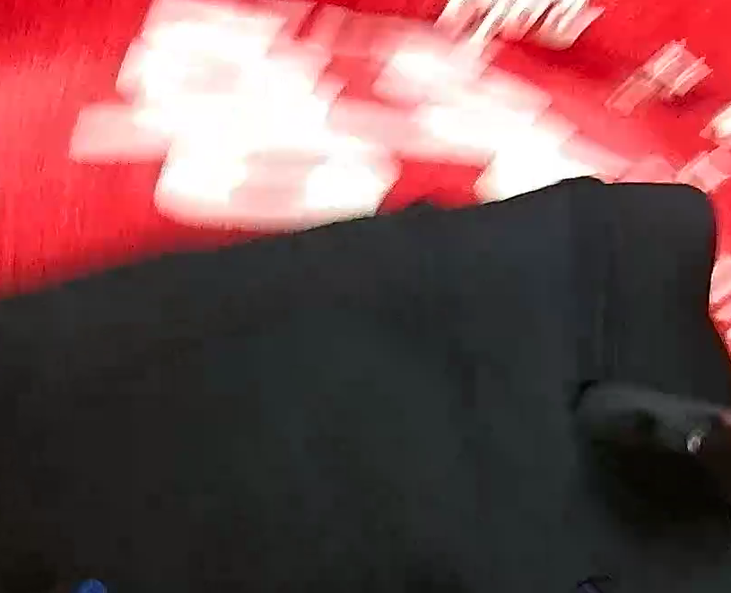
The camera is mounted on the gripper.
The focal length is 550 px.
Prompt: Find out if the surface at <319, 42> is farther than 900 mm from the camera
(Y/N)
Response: N.

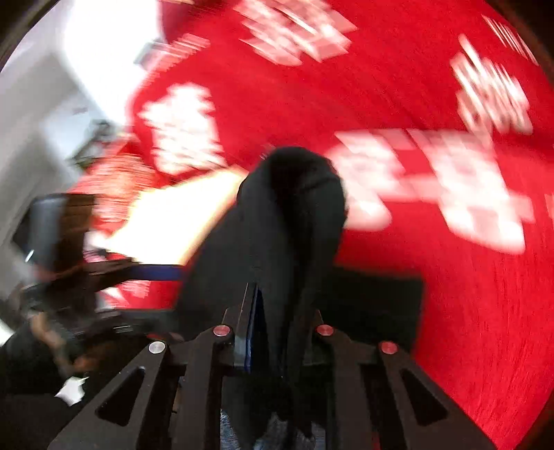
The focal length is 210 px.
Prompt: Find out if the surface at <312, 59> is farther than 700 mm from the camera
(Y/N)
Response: N.

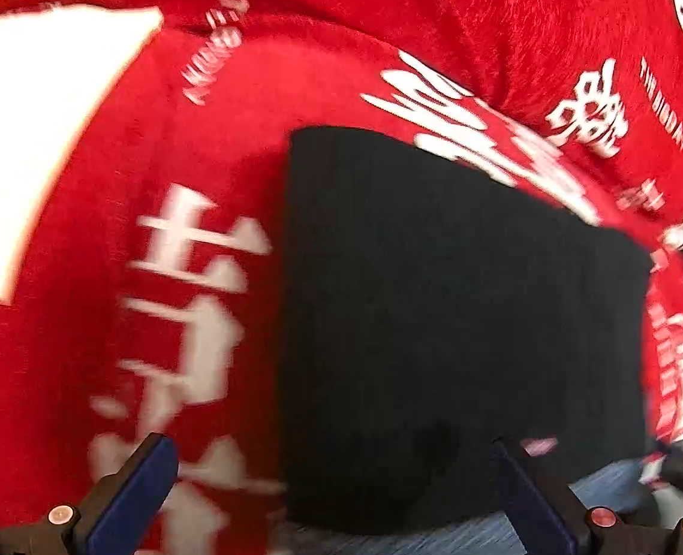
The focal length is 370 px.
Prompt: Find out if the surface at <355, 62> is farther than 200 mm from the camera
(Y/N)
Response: Y.

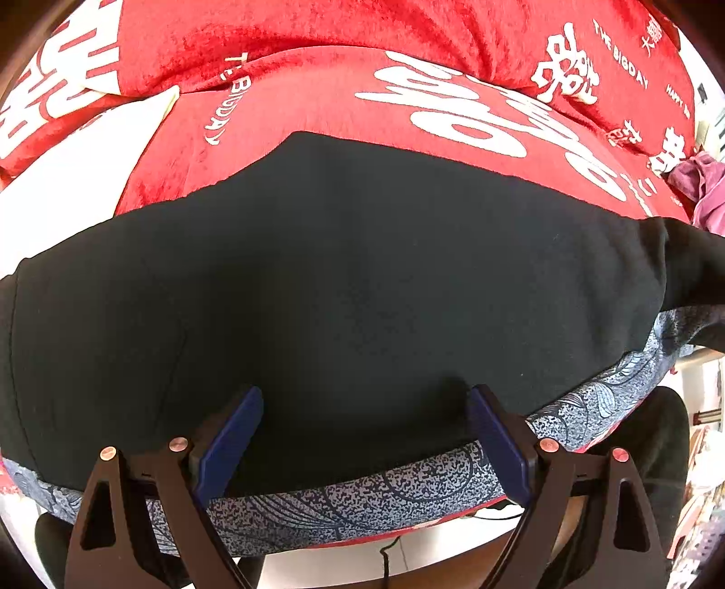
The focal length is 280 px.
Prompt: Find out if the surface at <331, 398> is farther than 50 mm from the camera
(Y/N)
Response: Y.

